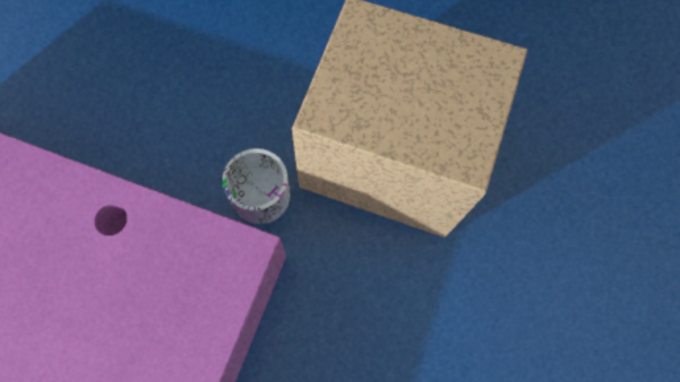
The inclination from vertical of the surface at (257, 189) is 90 deg.
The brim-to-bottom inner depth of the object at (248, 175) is 20 mm.
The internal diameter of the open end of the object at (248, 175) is 29 mm.
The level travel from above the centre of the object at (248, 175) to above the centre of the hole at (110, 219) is 68 mm.
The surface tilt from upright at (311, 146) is 0 deg.
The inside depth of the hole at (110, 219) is 19 mm.
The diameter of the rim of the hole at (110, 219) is 15 mm.
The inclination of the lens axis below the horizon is 71 deg.
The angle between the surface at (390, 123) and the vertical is 90 deg.
